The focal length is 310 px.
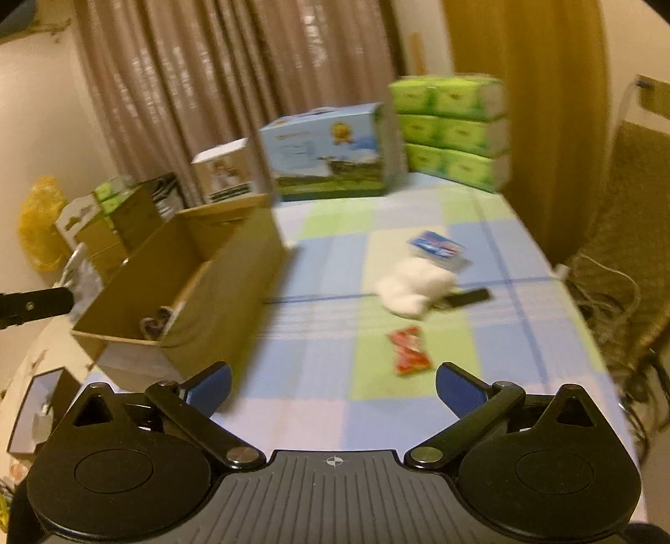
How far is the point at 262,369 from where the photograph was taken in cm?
39.4

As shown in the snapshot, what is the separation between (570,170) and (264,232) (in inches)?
34.41

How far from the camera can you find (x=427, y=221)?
1.889 ft

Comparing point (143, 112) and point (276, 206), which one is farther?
point (143, 112)

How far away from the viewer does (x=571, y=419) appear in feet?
0.210

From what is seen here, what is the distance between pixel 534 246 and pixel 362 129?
0.410m

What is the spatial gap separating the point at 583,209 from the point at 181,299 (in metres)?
1.149

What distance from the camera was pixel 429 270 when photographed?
394mm

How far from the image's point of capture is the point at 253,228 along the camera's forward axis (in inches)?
18.22

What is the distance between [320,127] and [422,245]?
1.197 ft

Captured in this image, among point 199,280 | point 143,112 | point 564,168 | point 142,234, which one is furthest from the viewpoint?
point 143,112

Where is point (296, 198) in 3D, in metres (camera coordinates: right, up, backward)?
(-0.093, 0.232, -0.769)

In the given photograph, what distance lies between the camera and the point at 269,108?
54.09 inches

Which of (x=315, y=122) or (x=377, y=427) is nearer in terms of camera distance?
(x=377, y=427)

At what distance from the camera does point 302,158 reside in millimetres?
688

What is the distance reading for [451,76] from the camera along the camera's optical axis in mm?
540

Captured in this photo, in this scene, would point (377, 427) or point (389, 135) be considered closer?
point (377, 427)

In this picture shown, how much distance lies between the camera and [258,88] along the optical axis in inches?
51.55

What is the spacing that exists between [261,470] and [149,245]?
1.829 ft

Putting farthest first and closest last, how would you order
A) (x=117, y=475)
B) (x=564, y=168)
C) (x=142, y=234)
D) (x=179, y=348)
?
(x=142, y=234), (x=564, y=168), (x=179, y=348), (x=117, y=475)

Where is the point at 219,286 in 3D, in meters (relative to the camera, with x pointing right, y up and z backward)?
(-0.142, 0.004, -0.376)

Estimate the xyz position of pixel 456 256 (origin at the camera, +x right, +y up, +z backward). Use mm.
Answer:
(184, 50, -443)

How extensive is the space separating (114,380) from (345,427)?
1.165 feet
